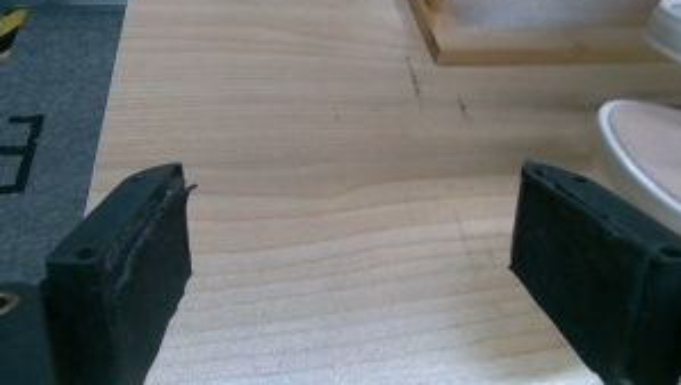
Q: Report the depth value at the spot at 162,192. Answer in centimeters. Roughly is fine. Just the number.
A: 9
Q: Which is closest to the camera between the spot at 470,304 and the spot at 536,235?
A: spot at 536,235
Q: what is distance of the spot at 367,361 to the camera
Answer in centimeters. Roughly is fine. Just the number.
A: 17
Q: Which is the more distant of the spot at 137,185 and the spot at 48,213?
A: spot at 48,213
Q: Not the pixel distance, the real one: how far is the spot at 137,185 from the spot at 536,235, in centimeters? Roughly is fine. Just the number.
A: 7
